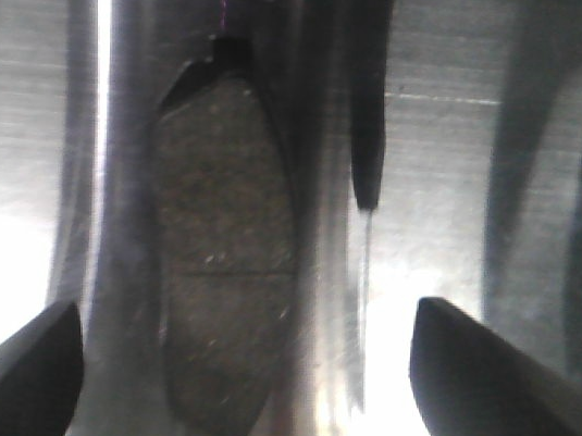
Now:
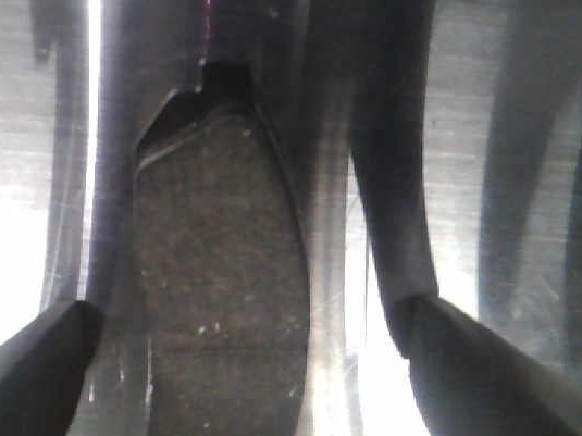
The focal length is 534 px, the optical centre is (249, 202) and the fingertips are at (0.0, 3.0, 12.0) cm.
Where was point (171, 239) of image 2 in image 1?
[185, 181]
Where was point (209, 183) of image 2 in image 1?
[216, 134]
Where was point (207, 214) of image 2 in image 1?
[214, 160]
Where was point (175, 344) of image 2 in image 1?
[187, 271]
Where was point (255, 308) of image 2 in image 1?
[253, 240]
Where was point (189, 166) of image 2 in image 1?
[201, 120]
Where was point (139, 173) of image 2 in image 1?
[161, 126]
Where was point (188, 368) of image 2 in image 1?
[197, 292]
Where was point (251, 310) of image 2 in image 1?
[250, 242]
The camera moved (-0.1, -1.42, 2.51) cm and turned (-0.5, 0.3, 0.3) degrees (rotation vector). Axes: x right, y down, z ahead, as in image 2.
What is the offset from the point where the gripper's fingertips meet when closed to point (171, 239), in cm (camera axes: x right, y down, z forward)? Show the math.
In image 1: (185, 181)
Lens distortion: small
Without the rotation = (185, 181) rotated by (0.5, -0.3, -0.3) degrees = (182, 177)
Parallax in y = 177 - 239 = -62 px
Pixels from centre = 177 - 202 = -25 px
Depth = (focal length * move down - pixels from centre * move ahead) / parallax = (534 * (-1.42) - (-25) * 2.51) / (-62) = (-758.28 - (-62.75)) / (-62) = -695.53 / (-62) = 11.2 cm
Right of the camera = (x - centre x) * depth / focal length = (171 - 249) * 11.2 / 534 = -1.6 cm
Down from the camera = (y - centre y) * depth / focal length = (239 - 202) * 11.2 / 534 = 0.8 cm
From the fingertips = (right, down, depth) - fingertips = (-1.6, 0.8, 11.2) - (0.0, 3.0, 12.0) = (-1.6, -2.2, -0.8) cm
Would closing now pinch that exact spot? no
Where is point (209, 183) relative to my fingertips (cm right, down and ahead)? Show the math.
In image 1: (216, 134)
Lens distortion: small
Without the rotation = (216, 134) rotated by (0.5, -0.3, -0.3) degrees = (213, 129)
Parallax in y = 129 - 183 = -54 px
Pixels from centre = 129 - 202 = -73 px
Depth = (focal length * move down - pixels from centre * move ahead) / parallax = (534 * (-1.42) - (-73) * 2.51) / (-54) = (-758.28 - (-183.23)) / (-54) = -575.05 / (-54) = 10.6 cm
Right of the camera = (x - centre x) * depth / focal length = (209 - 249) * 10.6 / 534 = -0.8 cm
Down from the camera = (y - centre y) * depth / focal length = (183 - 202) * 10.6 / 534 = -0.4 cm
From the fingertips = (right, down, depth) - fingertips = (-0.8, -0.4, 10.6) - (0.0, 3.0, 12.0) = (-0.8, -3.4, -1.4) cm
Would closing now pinch that exact spot? no
